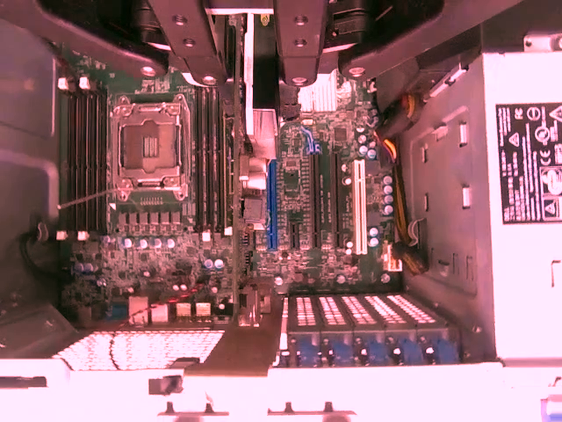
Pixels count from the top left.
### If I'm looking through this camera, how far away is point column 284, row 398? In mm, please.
177 millimetres

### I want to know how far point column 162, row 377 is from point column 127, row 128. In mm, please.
241 millimetres

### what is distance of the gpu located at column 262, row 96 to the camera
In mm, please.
120 millimetres

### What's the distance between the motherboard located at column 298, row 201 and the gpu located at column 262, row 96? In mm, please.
213 millimetres

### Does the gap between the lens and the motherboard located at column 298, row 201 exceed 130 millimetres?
yes

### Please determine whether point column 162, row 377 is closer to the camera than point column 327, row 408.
yes

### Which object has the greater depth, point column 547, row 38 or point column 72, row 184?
point column 72, row 184

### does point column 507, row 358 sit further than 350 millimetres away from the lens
no

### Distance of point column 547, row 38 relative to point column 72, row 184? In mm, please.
381 millimetres

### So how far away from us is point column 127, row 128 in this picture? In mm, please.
333 millimetres

